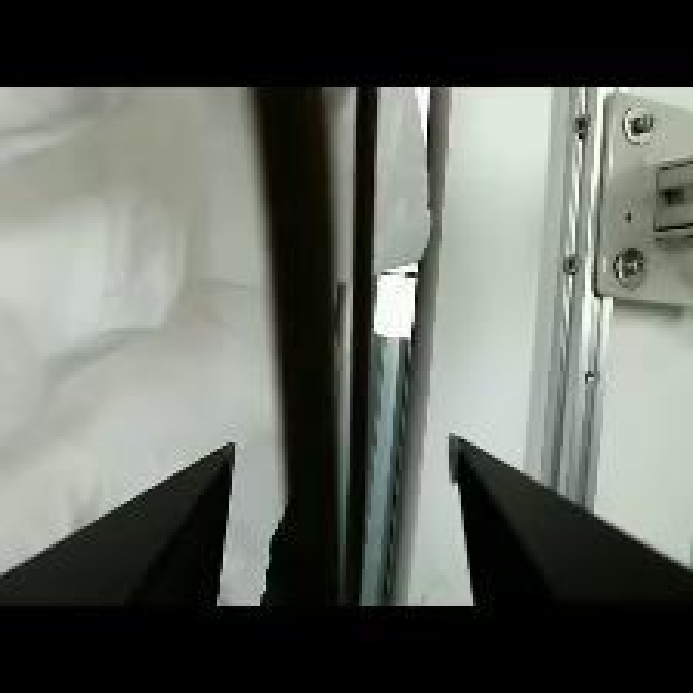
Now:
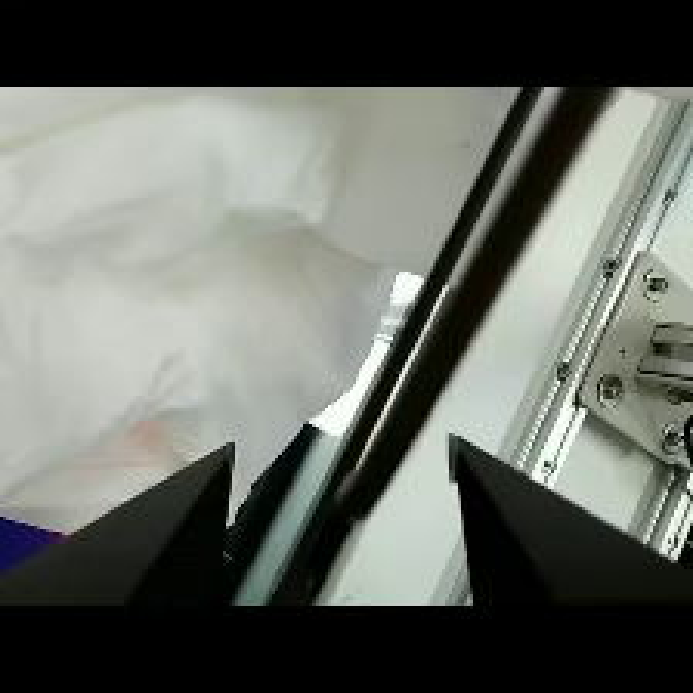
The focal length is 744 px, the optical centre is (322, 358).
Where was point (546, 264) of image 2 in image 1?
[506, 156]
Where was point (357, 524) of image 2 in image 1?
[408, 522]
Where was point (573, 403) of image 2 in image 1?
[595, 296]
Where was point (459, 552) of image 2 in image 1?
hidden
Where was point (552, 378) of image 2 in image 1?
[562, 277]
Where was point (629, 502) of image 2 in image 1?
out of view
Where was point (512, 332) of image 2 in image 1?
[497, 247]
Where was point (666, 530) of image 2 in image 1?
out of view
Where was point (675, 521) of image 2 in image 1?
out of view
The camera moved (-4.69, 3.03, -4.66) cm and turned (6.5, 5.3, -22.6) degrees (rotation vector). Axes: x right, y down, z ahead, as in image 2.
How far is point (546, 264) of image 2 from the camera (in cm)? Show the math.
Match in image 1: (506, 156)
Lens distortion: small
Without the rotation = (506, 156) rotated by (-6.5, -5.3, 22.6) degrees = (478, 315)
Shift in x = 478 − 546 = -68 px
Pixels from centre = 478 − 322 = 156 px
Depth = (focal length × move right − pixels from centre × move ahead) / shift = (744 × (-4.69) − 156 × (-4.66)) / (-68) = (-3489.36 − (-726.96)) / (-68) = -2762.4 / (-68) = 40.6 cm
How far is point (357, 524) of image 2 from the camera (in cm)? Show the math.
Match in image 1: (408, 522)
Lens distortion: small
Without the rotation = (408, 522) rotated by (-6.5, -5.3, 22.6) degrees = (254, 618)
Shift in x = 254 − 357 = -103 px
Pixels from centre = 254 − 322 = -68 px
Depth = (focal length × move right − pixels from centre × move ahead) / shift = (744 × (-4.69) − (-68) × (-4.66)) / (-103) = (-3489.36 − 316.88) / (-103) = -3806.24 / (-103) = 37.0 cm
